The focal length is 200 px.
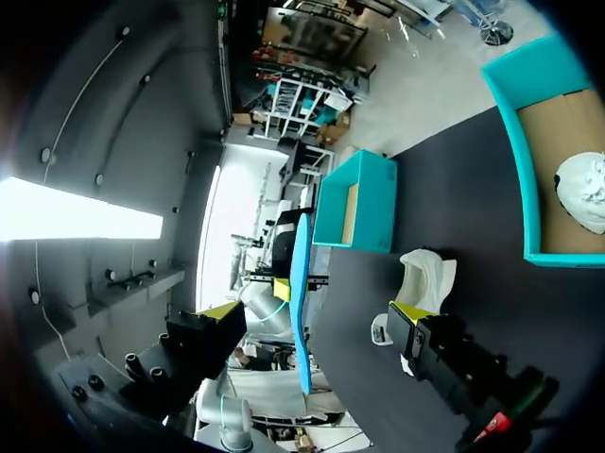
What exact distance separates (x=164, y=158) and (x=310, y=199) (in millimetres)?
3413

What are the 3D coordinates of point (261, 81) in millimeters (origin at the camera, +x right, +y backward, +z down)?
(-914, -2459, -2459)

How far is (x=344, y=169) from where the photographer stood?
2.347 feet

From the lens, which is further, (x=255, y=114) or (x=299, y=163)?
(x=255, y=114)

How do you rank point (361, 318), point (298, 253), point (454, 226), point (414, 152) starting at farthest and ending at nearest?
point (361, 318)
point (414, 152)
point (454, 226)
point (298, 253)

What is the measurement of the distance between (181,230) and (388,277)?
511.7 cm

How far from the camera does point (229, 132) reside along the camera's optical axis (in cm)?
448.6

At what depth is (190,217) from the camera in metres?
4.251

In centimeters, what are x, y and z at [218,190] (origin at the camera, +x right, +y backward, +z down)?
(-250.3, -453.3, -107.2)

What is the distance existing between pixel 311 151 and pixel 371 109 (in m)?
1.749

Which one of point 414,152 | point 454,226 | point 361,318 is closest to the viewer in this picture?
point 454,226

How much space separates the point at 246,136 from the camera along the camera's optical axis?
4.609m

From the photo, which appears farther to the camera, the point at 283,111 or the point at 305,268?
the point at 283,111

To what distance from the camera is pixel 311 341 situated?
107.6cm

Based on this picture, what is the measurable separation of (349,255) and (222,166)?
489.2 centimetres

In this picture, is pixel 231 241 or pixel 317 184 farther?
pixel 231 241

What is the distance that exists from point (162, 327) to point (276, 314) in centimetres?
512.5

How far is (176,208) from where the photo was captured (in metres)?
3.929

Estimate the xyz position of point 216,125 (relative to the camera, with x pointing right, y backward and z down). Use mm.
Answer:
(-2559, -4010, -2710)

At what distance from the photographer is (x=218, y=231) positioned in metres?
4.511

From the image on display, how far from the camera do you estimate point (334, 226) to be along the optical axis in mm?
904

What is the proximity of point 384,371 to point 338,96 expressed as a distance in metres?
3.593

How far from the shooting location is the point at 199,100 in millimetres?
2869
